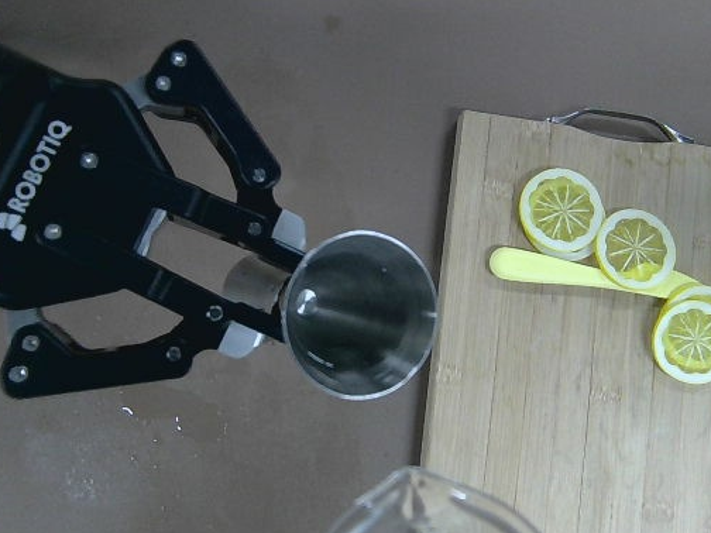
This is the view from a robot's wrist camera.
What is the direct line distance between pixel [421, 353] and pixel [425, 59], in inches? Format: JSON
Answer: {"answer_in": 13.3}
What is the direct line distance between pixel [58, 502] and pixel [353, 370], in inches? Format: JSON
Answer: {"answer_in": 12.6}
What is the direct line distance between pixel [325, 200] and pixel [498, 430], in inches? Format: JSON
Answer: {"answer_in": 7.8}
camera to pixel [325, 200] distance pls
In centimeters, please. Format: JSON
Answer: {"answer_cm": 46.0}
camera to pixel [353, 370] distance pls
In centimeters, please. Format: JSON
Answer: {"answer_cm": 20.1}
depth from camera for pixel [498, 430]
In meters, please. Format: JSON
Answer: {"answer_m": 0.439}
